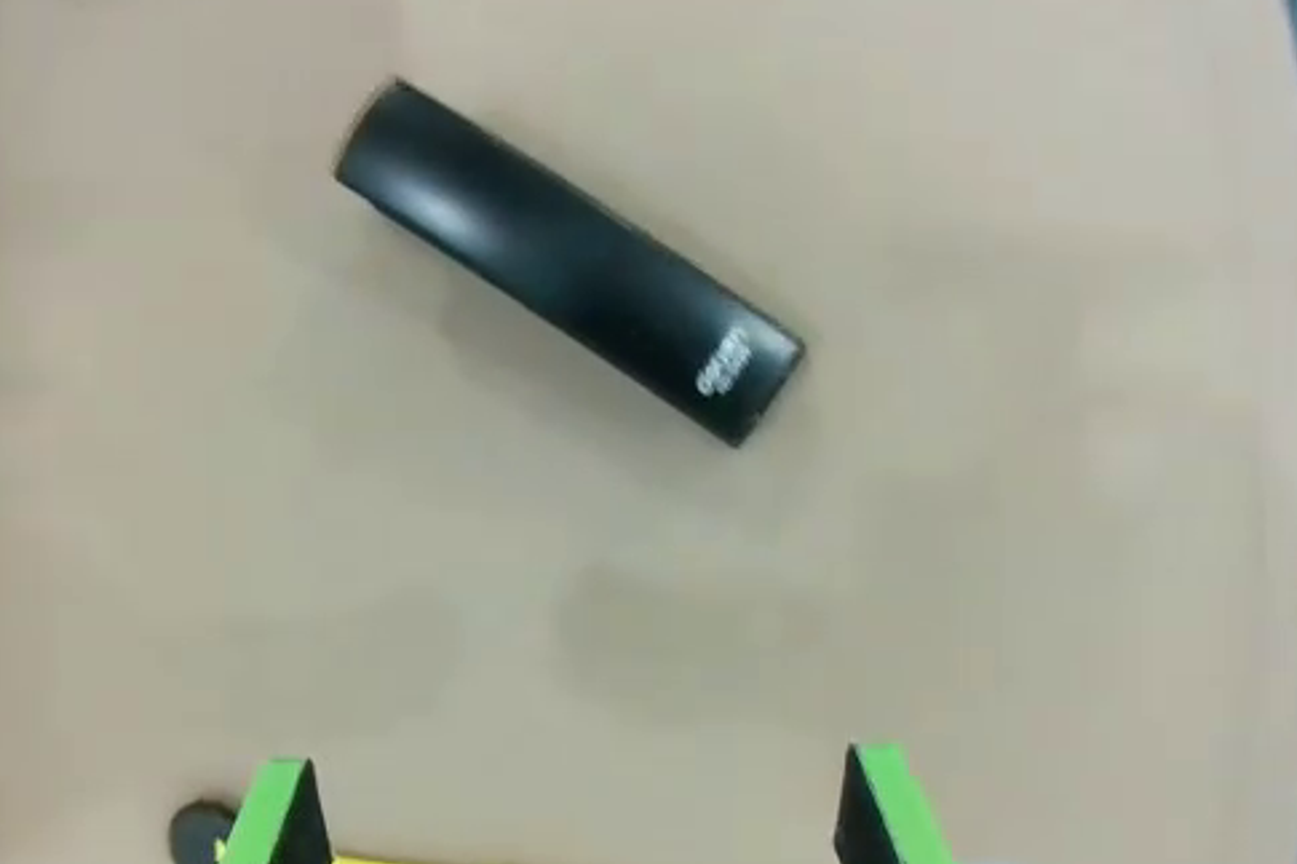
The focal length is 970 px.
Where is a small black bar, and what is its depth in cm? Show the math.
Position in the image: (611, 287)
Endpoints: (359, 119), (773, 395)
Span in the image = sqrt((773 - 359)^2 + (395 - 119)^2) = 498 px
Physical span ≈ 11.1 cm
Depth = focal length * physical span / span in the image = 970 * 11.1 / 498 = 21.6 cm
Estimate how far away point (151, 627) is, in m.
0.284
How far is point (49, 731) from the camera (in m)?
0.296
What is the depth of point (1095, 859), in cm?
23.8
